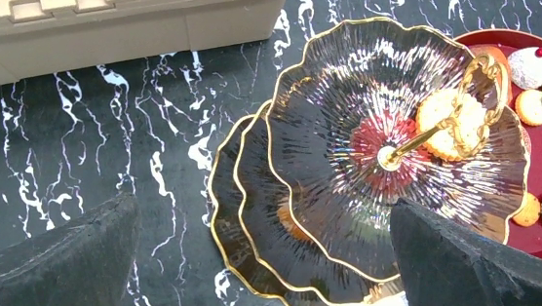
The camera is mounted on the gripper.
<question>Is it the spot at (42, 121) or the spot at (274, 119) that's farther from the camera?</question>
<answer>The spot at (42, 121).</answer>
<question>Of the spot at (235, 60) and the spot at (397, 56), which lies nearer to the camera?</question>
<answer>The spot at (397, 56).</answer>
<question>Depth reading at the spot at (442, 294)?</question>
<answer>~4.1in.</answer>
